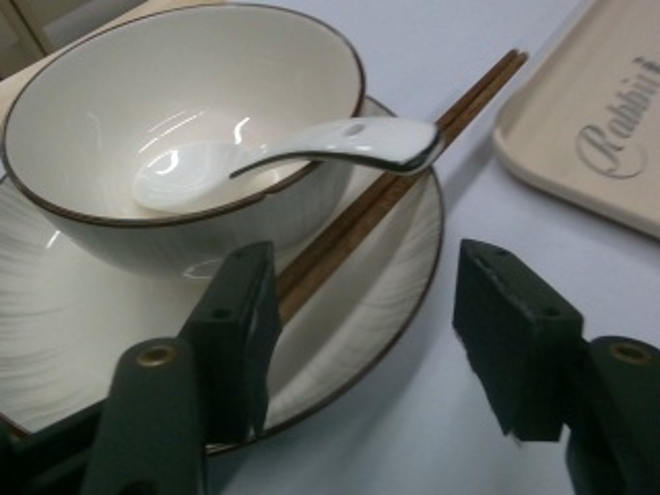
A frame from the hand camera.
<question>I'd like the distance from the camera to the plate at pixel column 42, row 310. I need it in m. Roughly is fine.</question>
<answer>About 0.17 meters.</answer>
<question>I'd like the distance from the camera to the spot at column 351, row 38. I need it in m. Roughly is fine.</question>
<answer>About 0.29 meters.</answer>
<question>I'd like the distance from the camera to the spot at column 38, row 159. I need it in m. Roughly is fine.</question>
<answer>About 0.14 meters.</answer>
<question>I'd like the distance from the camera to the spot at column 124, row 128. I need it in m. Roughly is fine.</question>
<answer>About 0.18 meters.</answer>
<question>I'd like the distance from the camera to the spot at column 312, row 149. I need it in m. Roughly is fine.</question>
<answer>About 0.12 meters.</answer>
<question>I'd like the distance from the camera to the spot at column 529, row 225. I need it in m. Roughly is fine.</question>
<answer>About 0.19 meters.</answer>
